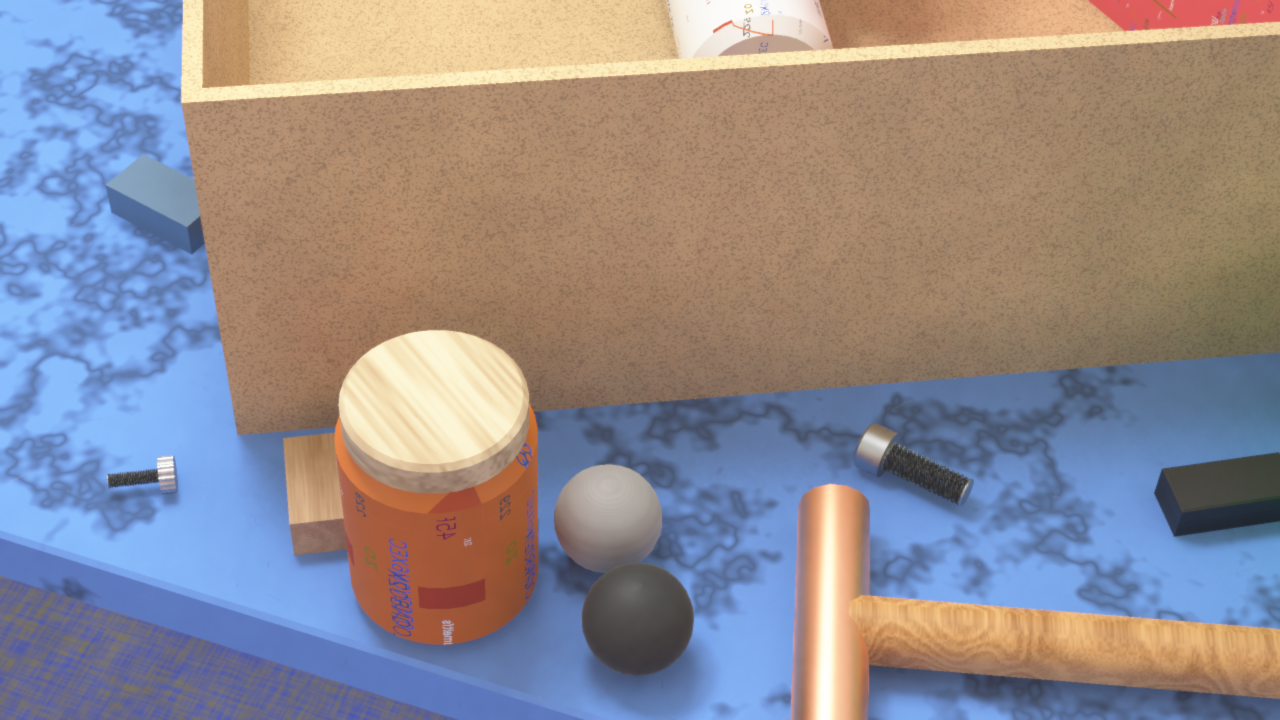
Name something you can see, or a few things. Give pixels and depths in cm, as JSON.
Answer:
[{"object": "bolt", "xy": [908, 465], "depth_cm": 81.8}, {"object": "ball", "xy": [637, 619], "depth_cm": 73.7}]

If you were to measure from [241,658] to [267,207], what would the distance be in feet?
2.99

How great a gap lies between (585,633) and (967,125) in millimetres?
226

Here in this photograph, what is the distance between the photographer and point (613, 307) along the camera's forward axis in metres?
0.81

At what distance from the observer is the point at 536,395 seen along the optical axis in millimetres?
841

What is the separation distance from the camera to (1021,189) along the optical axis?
0.79 meters

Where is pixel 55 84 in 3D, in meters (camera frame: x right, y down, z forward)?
(-0.265, -0.125, 0.971)

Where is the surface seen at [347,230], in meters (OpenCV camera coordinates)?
(-0.104, -0.046, 0.762)

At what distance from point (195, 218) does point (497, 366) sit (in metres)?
0.22

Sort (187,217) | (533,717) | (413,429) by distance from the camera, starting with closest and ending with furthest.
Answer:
1. (413,429)
2. (533,717)
3. (187,217)

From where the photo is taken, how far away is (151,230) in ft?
2.98

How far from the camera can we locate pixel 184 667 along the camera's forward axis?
1.59 m

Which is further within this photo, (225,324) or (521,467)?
(225,324)

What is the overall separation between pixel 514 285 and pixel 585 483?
7.9 cm

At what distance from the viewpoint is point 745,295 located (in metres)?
0.81

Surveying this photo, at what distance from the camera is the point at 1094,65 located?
0.75 metres

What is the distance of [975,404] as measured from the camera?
0.86m
